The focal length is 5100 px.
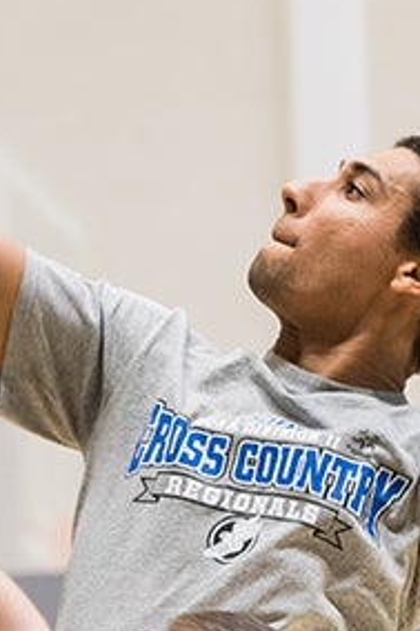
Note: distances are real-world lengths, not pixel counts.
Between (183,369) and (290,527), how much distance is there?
18.4 inches

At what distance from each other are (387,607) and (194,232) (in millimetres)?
5294

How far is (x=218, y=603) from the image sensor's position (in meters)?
5.78

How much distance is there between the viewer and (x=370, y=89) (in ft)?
37.2

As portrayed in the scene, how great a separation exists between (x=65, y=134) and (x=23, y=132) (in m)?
0.10

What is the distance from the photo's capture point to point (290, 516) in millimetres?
5898

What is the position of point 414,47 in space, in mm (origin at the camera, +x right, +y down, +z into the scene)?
(457, -599, 11424)

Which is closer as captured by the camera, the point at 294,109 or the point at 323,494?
the point at 323,494

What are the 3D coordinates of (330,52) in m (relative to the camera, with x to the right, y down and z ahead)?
(0.27, -0.58, 11.31)

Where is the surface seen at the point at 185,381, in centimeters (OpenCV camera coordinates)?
(-3, 8, 627)

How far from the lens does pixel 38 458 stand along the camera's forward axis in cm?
1108

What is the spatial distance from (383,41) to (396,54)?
1.7 inches

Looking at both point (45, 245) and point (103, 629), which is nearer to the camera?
point (103, 629)

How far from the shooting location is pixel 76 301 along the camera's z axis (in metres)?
6.33

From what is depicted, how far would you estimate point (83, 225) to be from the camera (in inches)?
444

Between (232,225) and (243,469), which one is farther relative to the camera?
(232,225)

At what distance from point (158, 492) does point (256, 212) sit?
5.28 metres

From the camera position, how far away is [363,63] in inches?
447

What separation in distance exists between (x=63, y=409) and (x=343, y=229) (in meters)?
0.42

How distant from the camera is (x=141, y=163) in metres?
11.4

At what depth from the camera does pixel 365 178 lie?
6538 millimetres
